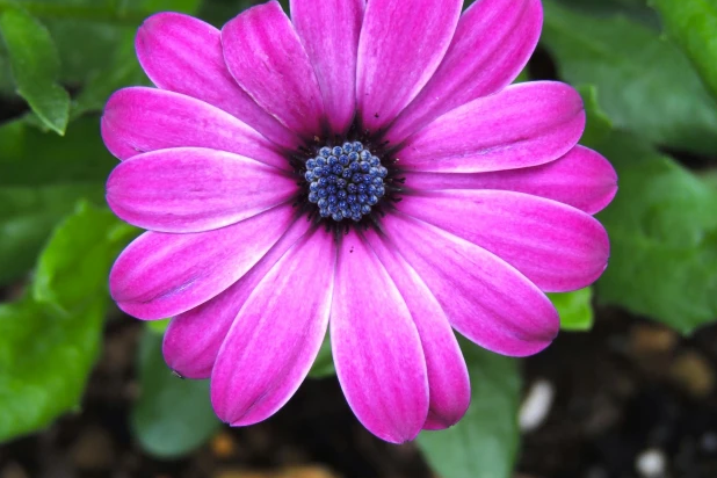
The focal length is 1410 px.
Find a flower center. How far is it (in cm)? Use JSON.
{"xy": [345, 181], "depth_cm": 17.5}
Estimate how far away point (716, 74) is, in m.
0.190
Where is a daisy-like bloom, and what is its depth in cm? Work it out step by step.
Pixel: (353, 185)
Edges: (111, 287), (576, 96)
Size in pixels = √((576 − 111)² + (287 − 96)²) = 503 px
True size ≈ 5.9 cm
Depth = focal length × true size / size in pixels = 1410 × 5.9 / 503 = 16.5 cm
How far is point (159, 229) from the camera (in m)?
0.164
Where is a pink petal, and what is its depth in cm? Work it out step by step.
Pixel: (541, 180)
Edges: (406, 182), (615, 180)
Size in pixels = √((615 − 406)² + (182 − 180)²) = 209 px
True size ≈ 2.5 cm
Depth = focal length × true size / size in pixels = 1410 × 2.5 / 209 = 16.9 cm
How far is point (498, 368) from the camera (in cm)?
22.9
